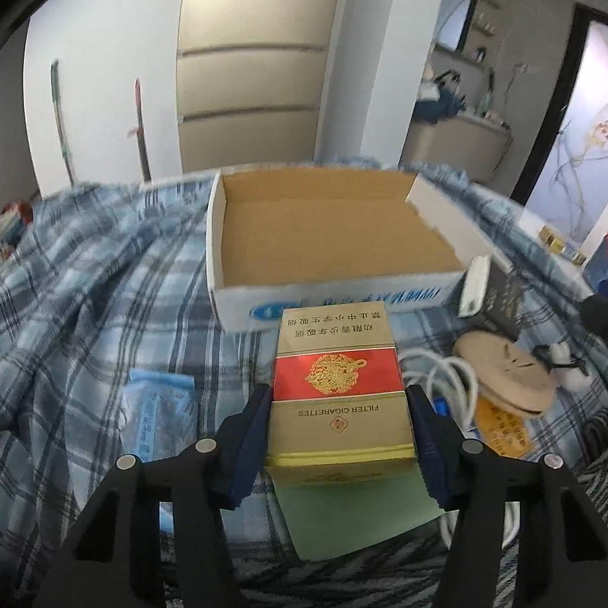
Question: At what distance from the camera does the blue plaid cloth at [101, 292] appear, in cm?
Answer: 17.0 centimeters

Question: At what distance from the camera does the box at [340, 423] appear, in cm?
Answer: 10.5 centimeters

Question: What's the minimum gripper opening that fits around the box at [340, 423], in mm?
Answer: 54 millimeters

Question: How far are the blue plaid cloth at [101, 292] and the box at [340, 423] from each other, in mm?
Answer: 208 millimeters

